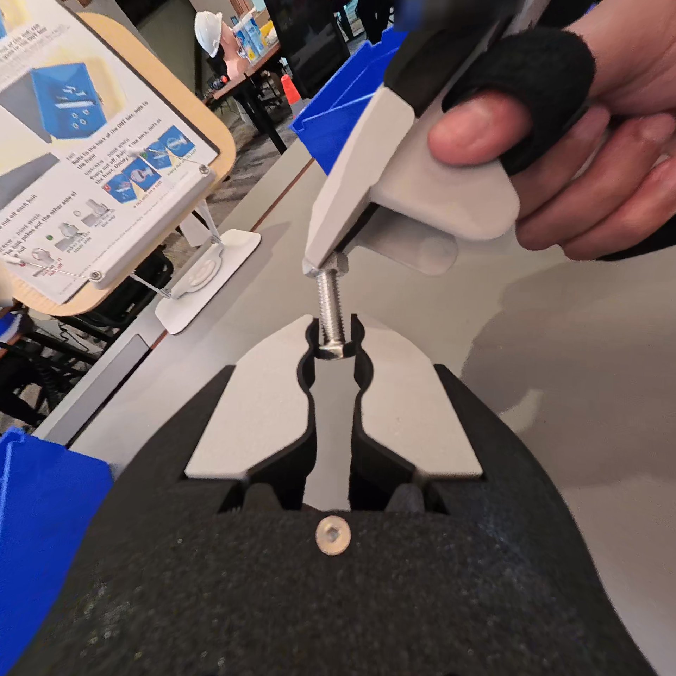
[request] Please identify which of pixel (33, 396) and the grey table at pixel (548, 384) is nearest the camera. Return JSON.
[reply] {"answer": "grey table at pixel (548, 384)"}
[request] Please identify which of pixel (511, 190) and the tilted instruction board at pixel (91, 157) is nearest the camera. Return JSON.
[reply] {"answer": "pixel (511, 190)"}
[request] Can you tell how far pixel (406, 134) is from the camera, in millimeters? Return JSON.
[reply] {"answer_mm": 88}
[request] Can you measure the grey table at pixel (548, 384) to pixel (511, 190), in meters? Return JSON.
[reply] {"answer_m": 0.130}
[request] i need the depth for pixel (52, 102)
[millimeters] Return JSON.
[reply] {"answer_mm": 338}
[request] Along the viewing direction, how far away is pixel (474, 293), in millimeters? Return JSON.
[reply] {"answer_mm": 231}
